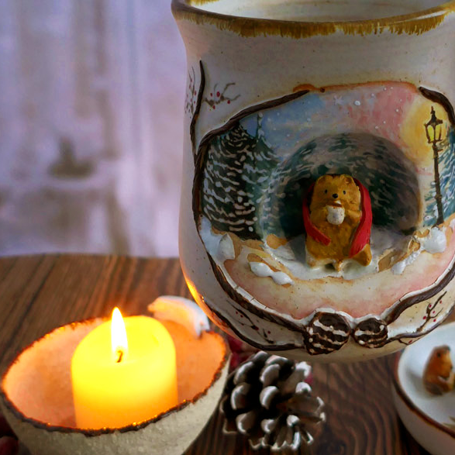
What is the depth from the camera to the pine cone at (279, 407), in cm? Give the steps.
Opposite edges: (220, 402), (324, 402)
Actual size across the view ≈ 4.8 cm
Size in the image = 324 - 220 = 104 px
Focal length ≈ 760 px
Depth = focal length · actual size / size in the image = 760 · 4.8 / 104 = 35.1 cm
